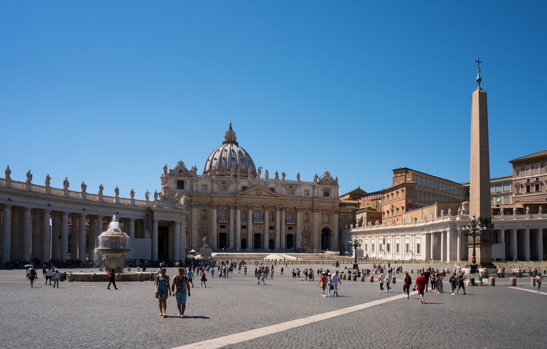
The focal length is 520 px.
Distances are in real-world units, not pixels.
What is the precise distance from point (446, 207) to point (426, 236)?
24.5 ft

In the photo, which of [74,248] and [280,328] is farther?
[74,248]

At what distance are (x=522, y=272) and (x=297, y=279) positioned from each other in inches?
592

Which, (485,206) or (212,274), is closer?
(485,206)

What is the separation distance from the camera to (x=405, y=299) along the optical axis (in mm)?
19188

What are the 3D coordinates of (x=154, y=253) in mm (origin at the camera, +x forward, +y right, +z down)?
(52031, -12032, 7940)

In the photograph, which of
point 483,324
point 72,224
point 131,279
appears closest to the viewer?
point 483,324

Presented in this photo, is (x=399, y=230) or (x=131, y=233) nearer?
(x=131, y=233)

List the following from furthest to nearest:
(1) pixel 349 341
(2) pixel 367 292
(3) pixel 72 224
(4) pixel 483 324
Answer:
(3) pixel 72 224, (2) pixel 367 292, (4) pixel 483 324, (1) pixel 349 341

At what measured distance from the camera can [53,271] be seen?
24.5 meters

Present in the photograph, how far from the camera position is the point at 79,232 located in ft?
156

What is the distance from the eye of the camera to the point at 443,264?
160 ft

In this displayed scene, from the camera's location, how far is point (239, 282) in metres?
30.9

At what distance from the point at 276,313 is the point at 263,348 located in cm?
481

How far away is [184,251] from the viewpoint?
58375 mm

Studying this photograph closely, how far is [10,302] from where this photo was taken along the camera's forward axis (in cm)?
1597

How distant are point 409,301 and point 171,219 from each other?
132 ft

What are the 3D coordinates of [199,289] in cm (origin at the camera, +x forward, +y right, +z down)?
(2402, -344, 535)

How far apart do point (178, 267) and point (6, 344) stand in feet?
125

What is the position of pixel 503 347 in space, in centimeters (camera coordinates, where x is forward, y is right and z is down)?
(1001, 447, 336)

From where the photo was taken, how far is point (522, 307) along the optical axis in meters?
16.6

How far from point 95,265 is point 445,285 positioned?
92.1 ft

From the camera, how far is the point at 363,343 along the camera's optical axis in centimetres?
1025
